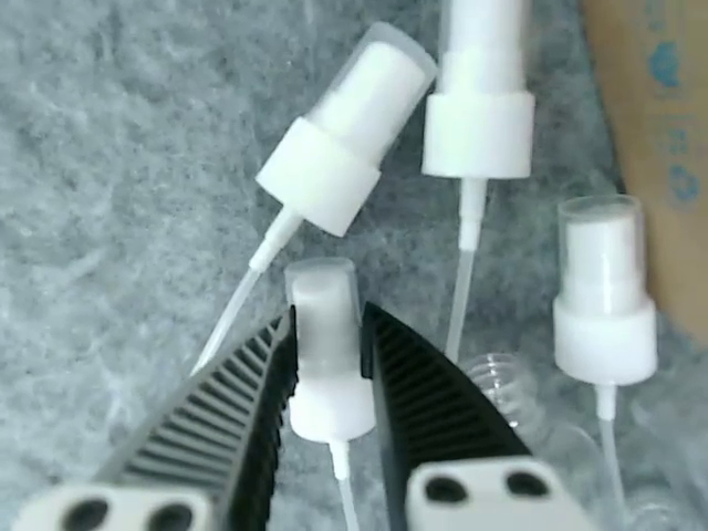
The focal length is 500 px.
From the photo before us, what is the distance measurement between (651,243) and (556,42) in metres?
0.050

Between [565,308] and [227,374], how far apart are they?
81 mm

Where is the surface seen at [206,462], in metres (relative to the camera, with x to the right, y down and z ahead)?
(-0.024, 0.032, 0.083)

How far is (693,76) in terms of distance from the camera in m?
0.077

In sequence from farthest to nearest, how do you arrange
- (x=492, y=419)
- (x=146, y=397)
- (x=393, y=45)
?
(x=146, y=397) → (x=393, y=45) → (x=492, y=419)

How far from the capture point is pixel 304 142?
0.107 m

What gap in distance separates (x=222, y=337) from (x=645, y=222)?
10.5cm

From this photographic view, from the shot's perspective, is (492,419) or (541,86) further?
(541,86)

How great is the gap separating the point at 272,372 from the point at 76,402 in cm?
6.8

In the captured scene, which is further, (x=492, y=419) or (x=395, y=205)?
(x=395, y=205)

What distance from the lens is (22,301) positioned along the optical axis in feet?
0.427

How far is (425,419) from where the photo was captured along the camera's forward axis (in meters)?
0.092

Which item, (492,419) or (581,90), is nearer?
(492,419)

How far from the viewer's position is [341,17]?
11.6 cm

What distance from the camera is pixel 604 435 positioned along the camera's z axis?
0.139m

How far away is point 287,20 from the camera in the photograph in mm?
116

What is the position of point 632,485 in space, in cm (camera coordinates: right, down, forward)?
(8.1, 6.2, 14.4)

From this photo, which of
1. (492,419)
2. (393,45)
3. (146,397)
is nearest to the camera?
(492,419)

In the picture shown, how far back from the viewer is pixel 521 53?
10.5cm

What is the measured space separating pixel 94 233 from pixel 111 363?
3.5 centimetres

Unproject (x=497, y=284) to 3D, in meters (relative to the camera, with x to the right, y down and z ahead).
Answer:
(0.038, 0.004, 0.130)

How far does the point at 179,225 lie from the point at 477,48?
8.1 cm

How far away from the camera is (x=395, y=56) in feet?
0.355
